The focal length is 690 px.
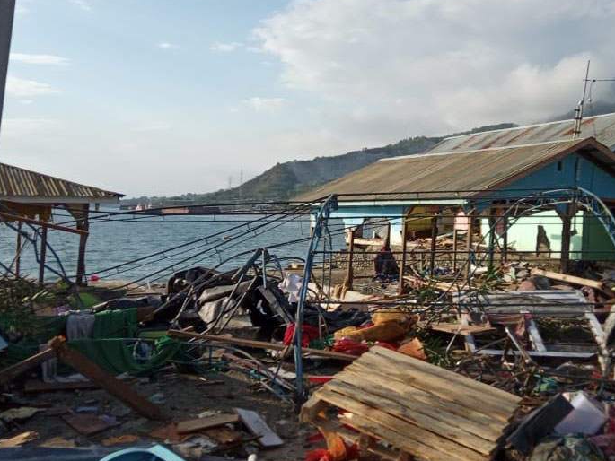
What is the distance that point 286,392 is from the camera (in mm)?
8656

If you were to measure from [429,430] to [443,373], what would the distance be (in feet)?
3.62

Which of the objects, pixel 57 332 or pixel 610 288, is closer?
pixel 57 332

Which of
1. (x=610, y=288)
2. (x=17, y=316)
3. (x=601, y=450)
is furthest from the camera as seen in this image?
(x=610, y=288)

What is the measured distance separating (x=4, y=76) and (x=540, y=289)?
1092 centimetres

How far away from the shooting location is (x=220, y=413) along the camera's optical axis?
8002mm

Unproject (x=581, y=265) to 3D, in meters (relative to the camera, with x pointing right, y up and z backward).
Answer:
(7.71, -0.97, -19.08)

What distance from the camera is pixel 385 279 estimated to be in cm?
1899

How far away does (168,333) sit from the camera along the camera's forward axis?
9.99 meters

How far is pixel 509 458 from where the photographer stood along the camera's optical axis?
630 cm

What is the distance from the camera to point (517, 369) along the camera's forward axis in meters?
8.95

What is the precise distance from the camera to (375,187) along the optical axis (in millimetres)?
24153

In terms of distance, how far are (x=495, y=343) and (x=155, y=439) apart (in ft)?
16.6

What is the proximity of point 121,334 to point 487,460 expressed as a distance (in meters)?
6.05

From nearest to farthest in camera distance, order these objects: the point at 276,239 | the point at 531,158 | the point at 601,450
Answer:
1. the point at 601,450
2. the point at 531,158
3. the point at 276,239

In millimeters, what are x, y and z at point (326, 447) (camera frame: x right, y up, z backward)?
(198, -2243, -7121)

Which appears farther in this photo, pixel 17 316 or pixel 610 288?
pixel 610 288

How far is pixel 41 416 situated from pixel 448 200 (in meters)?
12.9

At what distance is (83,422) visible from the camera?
754 centimetres

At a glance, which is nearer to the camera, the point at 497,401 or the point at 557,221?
the point at 497,401

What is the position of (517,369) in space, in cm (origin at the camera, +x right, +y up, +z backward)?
(276, -183, -895)

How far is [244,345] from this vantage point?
1015 cm

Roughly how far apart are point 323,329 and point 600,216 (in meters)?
4.66
